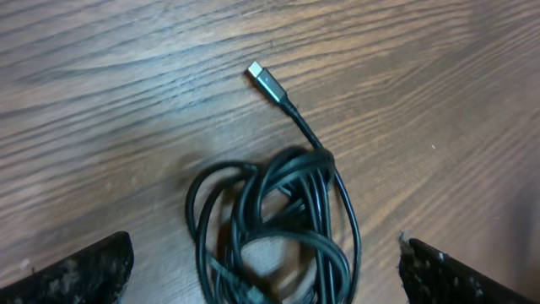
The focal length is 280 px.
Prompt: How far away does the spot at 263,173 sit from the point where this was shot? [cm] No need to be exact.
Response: From the lens, the spot at 263,173 is about 15 centimetres away.

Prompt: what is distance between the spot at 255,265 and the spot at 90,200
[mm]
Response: The straight-line distance between the spot at 255,265 and the spot at 90,200 is 106 millimetres.

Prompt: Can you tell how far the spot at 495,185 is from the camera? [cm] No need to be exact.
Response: The spot at 495,185 sits 26 centimetres from the camera.

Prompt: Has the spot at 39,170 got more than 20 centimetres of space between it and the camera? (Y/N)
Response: N

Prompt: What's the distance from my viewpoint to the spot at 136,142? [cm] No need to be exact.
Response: The camera sees the spot at 136,142 at a depth of 15 centimetres.

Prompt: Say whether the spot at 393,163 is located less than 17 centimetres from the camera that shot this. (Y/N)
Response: N

